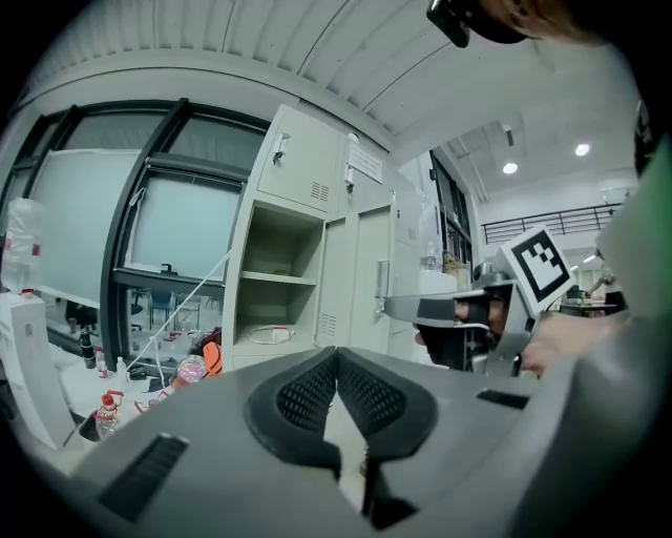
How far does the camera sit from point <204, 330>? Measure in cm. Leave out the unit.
102.7
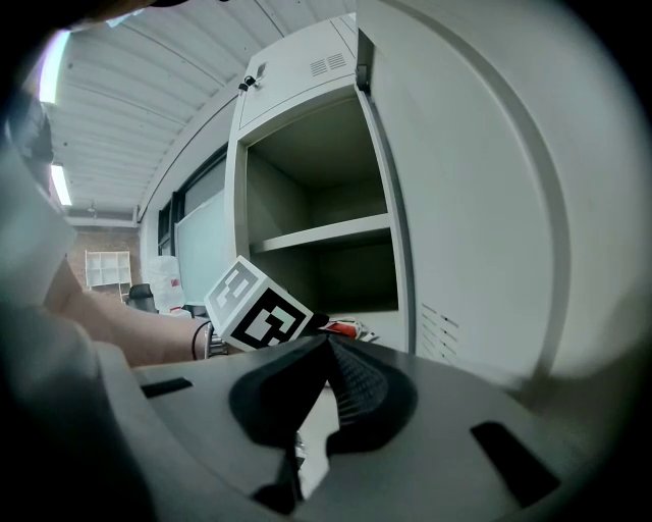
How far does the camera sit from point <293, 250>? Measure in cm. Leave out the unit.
44.6
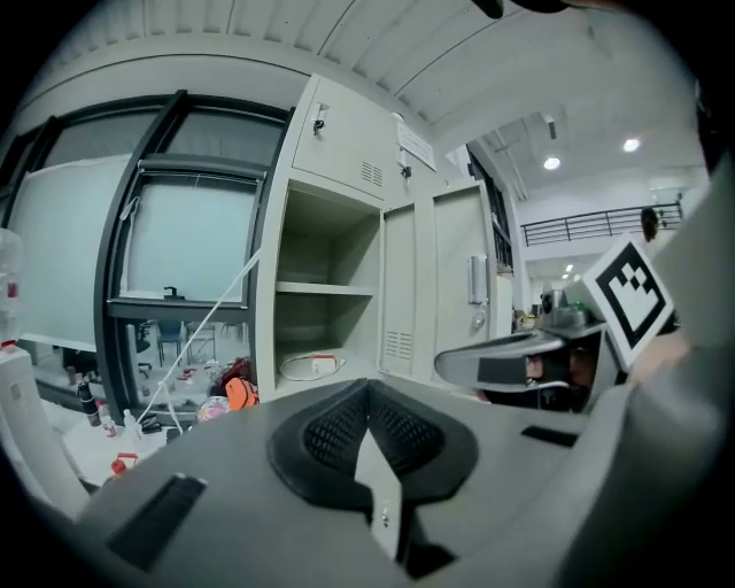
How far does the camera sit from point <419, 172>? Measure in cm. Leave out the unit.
54.6
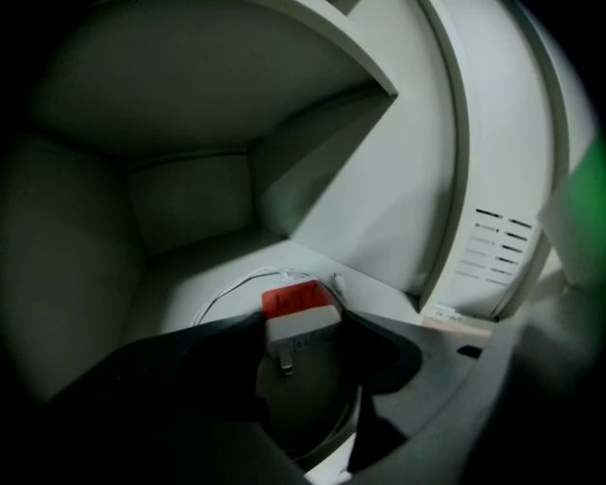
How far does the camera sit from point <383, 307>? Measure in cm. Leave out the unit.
12.3
